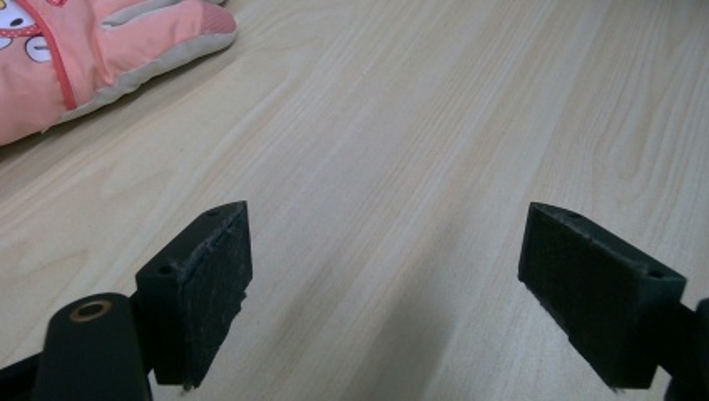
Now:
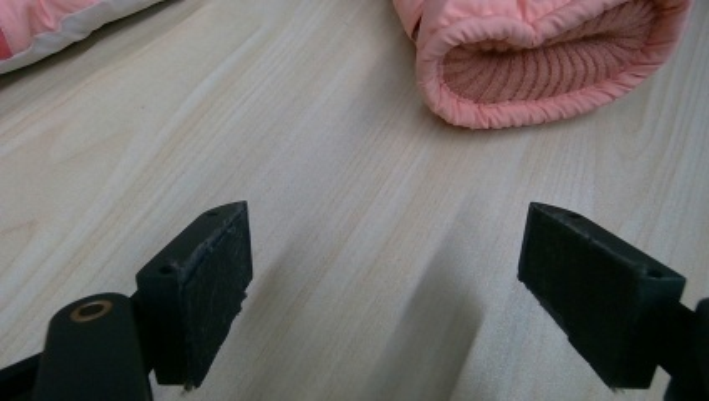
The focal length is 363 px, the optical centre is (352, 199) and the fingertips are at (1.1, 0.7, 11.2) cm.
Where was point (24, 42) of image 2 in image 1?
[87, 96]
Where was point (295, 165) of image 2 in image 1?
[313, 204]
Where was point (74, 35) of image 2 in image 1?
[127, 88]
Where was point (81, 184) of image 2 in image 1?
[126, 218]
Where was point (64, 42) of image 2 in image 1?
[118, 94]
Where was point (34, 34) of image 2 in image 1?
[96, 89]
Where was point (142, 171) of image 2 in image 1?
[179, 207]
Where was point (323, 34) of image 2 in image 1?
[341, 85]
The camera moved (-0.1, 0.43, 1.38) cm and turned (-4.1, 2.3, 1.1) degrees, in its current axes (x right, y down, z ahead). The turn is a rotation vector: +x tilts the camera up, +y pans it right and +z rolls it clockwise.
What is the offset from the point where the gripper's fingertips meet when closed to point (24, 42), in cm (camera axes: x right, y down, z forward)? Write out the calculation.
In image 1: (87, 96)
Lens distortion: small
With the camera's turn undone = (87, 96) rotated by (4.1, -2.3, -1.1) degrees = (55, 69)
Disparity in x = 55 - 24 = 31 px
Pixels from centre = 55 - 352 = -297 px
Depth = (focal length * move right - pixels from centre * move ahead) / disparity = (363 * (-0.1) - (-297) * 1.38) / 31 = (-36.3 - (-409.86)) / 31 = 373.56 / 31 = 12.1 cm
Right of the camera = (x - centre x) * depth / focal length = (24 - 352) * 12.1 / 363 = -10.9 cm
Down from the camera = (y - centre y) * depth / focal length = (42 - 199) * 12.1 / 363 = -5.2 cm
From the fingertips = (right, down, depth) - fingertips = (-10.9, -5.2, 12.1) - (1.1, 0.7, 11.2) = (-12.0, -5.9, 0.9) cm
If I closed now, would that point be between the fingertips? no
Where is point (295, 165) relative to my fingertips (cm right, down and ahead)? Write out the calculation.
In image 1: (313, 204)
Lens distortion: small
With the camera's turn undone = (313, 204) rotated by (4.1, -2.3, -1.1) degrees = (298, 179)
Disparity in y = 179 - 165 = 14 px
Pixels from centre = 179 - 199 = -20 px
Depth = (focal length * move down - pixels from centre * move ahead) / disparity = (363 * 0.43 - (-20) * 1.38) / 14 = (156.09 - (-27.6)) / 14 = 183.69 / 14 = 13.1 cm
Right of the camera = (x - centre x) * depth / focal length = (295 - 352) * 13.1 / 363 = -2.1 cm
Down from the camera = (y - centre y) * depth / focal length = (165 - 199) * 13.1 / 363 = -1.2 cm
From the fingertips = (right, down, depth) - fingertips = (-2.1, -1.2, 13.1) - (1.1, 0.7, 11.2) = (-3.2, -1.9, 1.9) cm
If I closed now, would that point be between the fingertips? no
